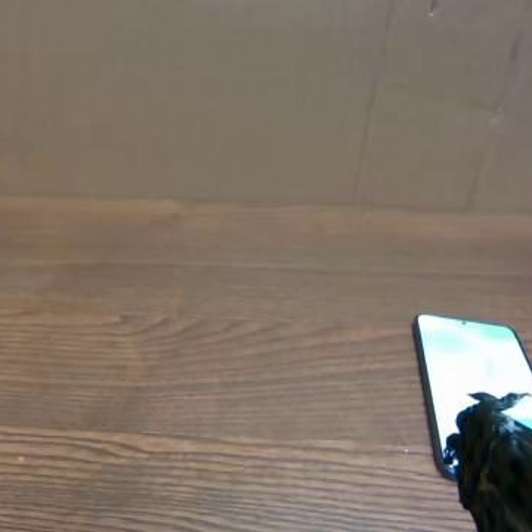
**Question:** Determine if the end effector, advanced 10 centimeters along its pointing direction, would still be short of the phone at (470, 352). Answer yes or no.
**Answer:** yes

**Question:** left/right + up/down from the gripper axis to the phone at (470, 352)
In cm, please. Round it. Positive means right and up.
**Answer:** [20, -14]

